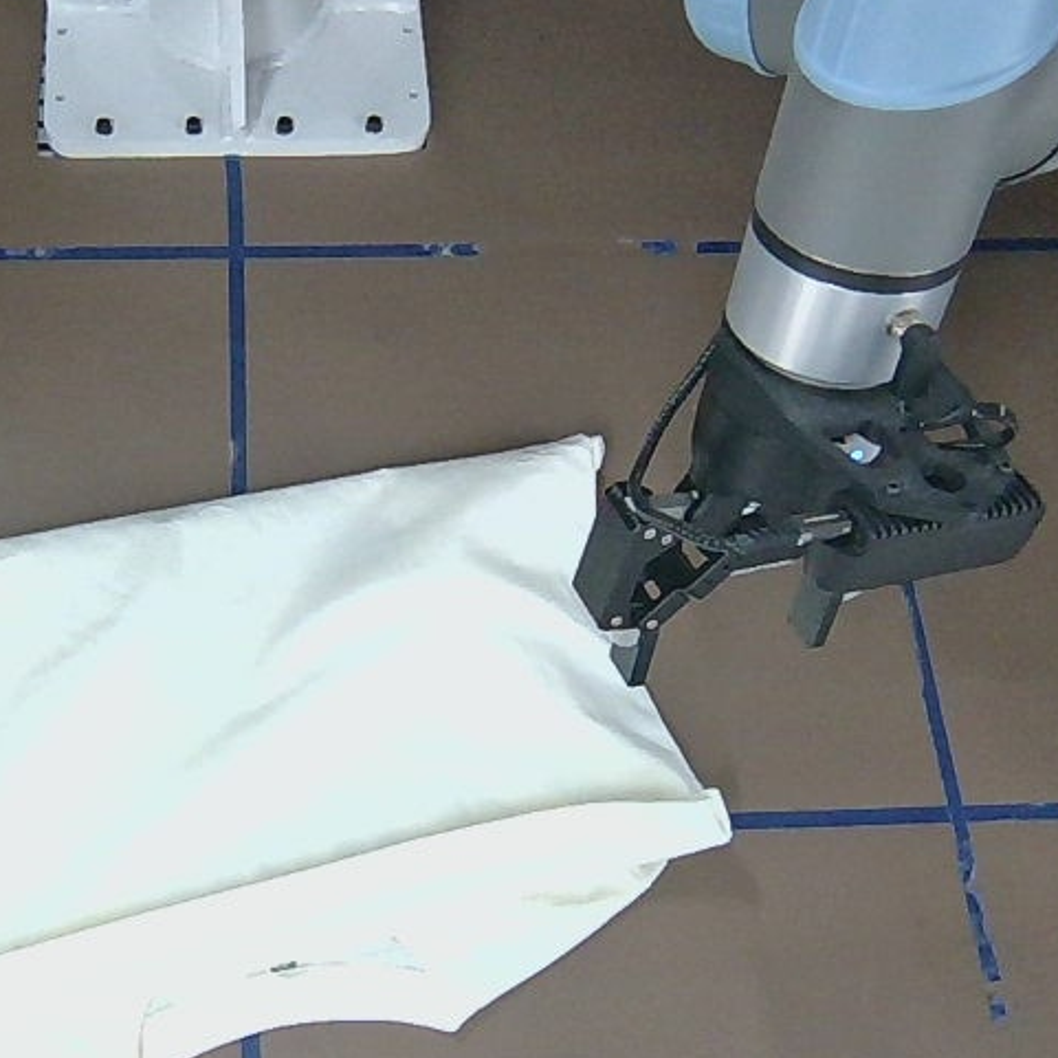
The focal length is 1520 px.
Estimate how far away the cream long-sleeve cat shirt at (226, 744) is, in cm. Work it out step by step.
Edges: (184, 502), (268, 986)
Actual size ~ 28.7 cm
Size in the image = sqrt((268 - 184)**2 + (986 - 502)**2) = 491 px
Depth = focal length * actual size / size in the image = 1520 * 28.7 / 491 = 88.8 cm
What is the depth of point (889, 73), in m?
0.463
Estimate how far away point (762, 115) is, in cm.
106.9
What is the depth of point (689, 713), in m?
0.879
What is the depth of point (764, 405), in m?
0.551
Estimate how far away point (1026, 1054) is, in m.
0.805
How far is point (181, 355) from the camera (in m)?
0.963
